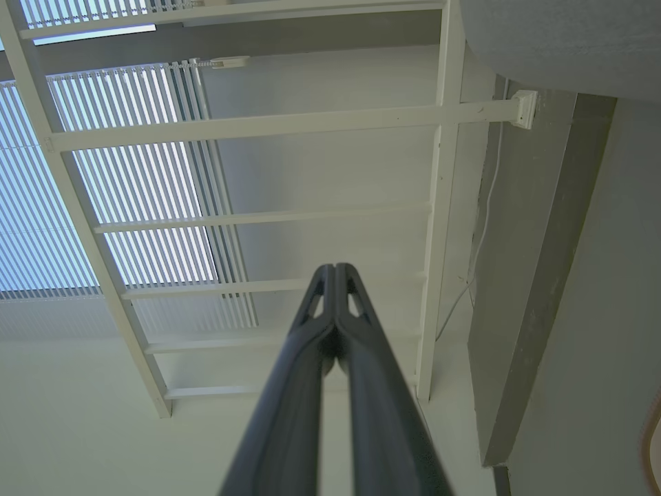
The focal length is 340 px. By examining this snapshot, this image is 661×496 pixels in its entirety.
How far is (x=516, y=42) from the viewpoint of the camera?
11.25 inches

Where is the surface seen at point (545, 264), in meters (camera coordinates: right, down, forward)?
(0.447, 0.035, 0.699)

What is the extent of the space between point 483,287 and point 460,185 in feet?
1.010

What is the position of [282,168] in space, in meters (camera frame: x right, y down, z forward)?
(-0.142, -0.236, 0.993)

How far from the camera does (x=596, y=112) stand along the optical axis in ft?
1.837

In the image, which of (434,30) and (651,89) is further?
(434,30)

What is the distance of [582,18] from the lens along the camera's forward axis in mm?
201

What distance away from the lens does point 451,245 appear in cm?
110.5

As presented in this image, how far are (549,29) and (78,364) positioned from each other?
1.647m

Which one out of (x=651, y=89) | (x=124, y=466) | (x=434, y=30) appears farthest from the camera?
(x=124, y=466)

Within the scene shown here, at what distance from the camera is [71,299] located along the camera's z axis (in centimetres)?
123.0

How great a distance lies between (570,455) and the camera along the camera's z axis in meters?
0.736

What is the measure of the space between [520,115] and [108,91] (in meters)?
0.999

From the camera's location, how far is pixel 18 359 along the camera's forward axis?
4.194 ft

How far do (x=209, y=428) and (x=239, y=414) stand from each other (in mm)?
109

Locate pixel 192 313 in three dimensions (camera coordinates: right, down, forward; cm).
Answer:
(-49.2, 23.3, 118.7)

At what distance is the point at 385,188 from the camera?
3.358 feet

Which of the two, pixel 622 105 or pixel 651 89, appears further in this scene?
pixel 622 105

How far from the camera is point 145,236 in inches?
40.97

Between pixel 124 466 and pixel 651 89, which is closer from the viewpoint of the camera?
pixel 651 89

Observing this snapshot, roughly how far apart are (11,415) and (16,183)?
86.3 cm

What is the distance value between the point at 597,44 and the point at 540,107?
21.11 inches

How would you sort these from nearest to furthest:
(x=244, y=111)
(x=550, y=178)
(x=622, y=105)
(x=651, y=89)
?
(x=651, y=89), (x=622, y=105), (x=550, y=178), (x=244, y=111)
